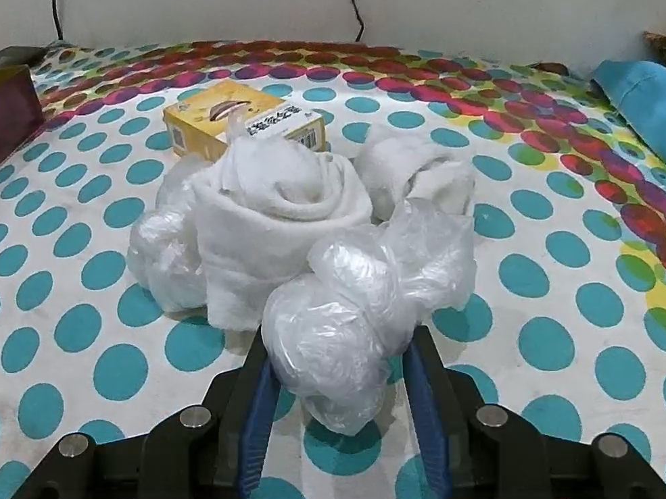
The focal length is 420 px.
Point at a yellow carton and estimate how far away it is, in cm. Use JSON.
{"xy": [195, 121], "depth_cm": 21.1}
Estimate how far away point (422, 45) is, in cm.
37.7
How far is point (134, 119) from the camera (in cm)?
28.1
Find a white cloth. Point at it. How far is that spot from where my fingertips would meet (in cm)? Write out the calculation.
Where the fingertips would meet: pixel (346, 346), depth ≈ 12.9 cm
White cloth: pixel (270, 198), depth ≈ 11.7 cm
Forward = object depth - fingertip depth = 11.7 - 12.9 = -1.2 cm
Right of the fingertips ≈ -2.2 cm
Down from the fingertips ≈ -4.6 cm
Distance = √(forward² + right² + down²) = √((-1.2)² + (-2.2)² + (-4.6)²) = 5.2 cm
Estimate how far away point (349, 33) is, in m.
0.383
